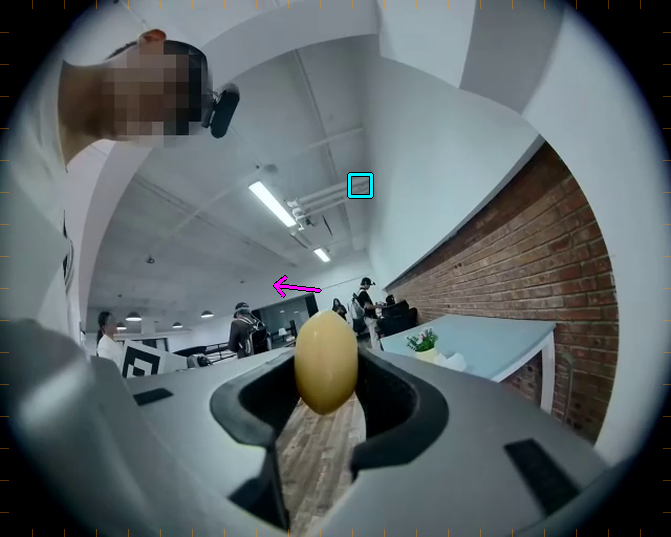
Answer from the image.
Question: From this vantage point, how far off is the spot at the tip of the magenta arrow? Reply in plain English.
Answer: Around 5.67 m.

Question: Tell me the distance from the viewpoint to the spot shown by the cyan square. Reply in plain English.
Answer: Close to 2.20 m.

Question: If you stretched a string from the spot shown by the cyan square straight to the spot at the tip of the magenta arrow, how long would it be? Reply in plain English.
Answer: It's about 4.69 m.

